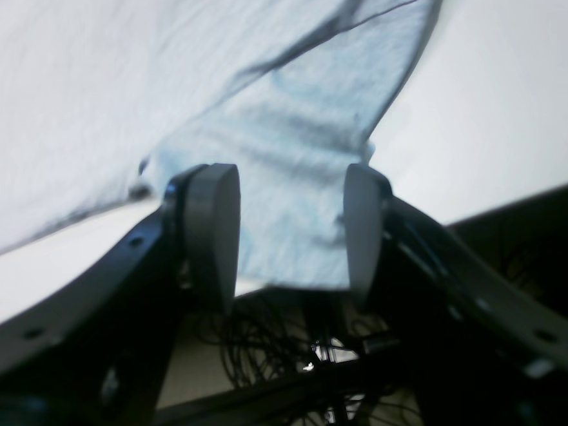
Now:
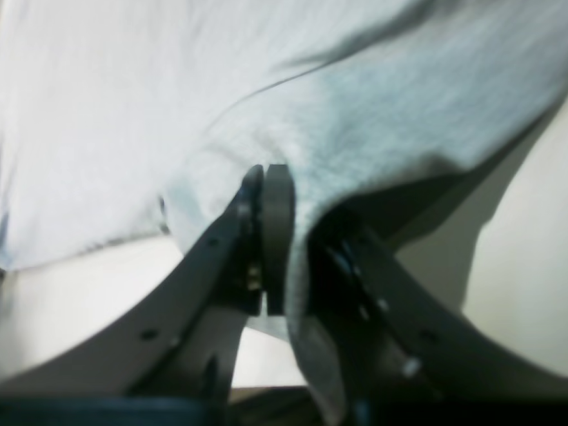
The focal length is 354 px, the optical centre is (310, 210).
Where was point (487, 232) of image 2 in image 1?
[378, 153]
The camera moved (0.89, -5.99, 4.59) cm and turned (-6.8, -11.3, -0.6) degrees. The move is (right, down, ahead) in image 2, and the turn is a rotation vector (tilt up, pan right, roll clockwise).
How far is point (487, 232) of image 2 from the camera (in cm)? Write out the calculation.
Same point in image 1: (378, 153)
Lens distortion: small
Corrected for the turn = (378, 153) rotated by (6.8, 11.3, 0.6) degrees = (458, 105)
Disparity in y = 105 - 232 = -127 px
Pixels from centre = 105 - 210 = -105 px
Depth = (focal length * move down - pixels from centre * move ahead) / disparity = (354 * (-5.99) - (-105) * 4.59) / (-127) = (-2120.46 - (-481.95)) / (-127) = -1638.51 / (-127) = 12.9 cm
